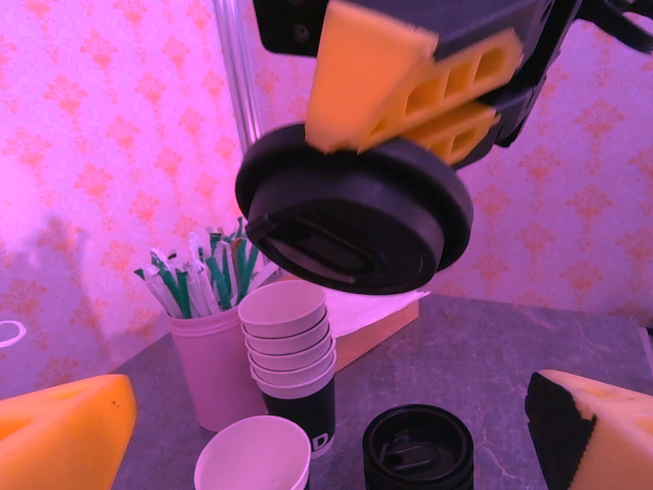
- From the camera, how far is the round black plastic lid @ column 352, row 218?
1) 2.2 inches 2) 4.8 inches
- 2
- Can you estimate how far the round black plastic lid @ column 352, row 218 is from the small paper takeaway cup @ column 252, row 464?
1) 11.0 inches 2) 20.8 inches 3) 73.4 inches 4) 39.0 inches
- 1
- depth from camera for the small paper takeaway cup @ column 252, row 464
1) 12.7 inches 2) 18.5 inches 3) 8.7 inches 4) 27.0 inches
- 1
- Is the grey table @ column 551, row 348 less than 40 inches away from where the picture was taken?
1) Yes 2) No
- 1
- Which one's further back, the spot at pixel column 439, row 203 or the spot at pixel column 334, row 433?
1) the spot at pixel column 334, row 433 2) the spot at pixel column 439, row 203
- 1
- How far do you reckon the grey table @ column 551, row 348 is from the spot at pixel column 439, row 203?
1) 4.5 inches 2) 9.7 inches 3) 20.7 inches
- 3
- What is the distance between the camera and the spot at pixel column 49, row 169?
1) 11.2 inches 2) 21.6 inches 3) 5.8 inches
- 2
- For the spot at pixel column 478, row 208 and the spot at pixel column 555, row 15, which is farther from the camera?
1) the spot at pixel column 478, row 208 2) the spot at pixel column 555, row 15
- 1
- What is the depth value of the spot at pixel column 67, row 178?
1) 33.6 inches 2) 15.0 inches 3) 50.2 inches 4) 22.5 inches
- 4
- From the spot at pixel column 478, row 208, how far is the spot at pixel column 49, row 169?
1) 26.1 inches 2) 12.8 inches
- 1
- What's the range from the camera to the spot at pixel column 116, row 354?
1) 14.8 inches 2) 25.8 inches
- 2
